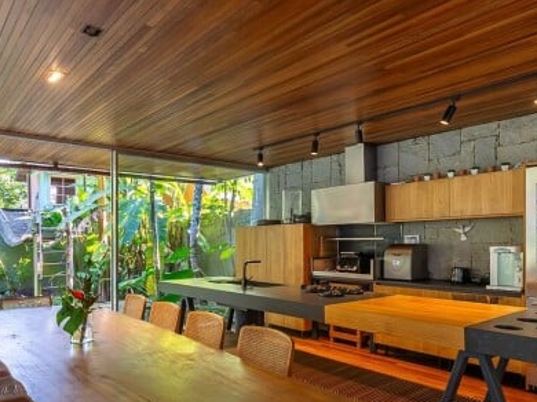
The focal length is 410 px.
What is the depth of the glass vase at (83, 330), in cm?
254.3
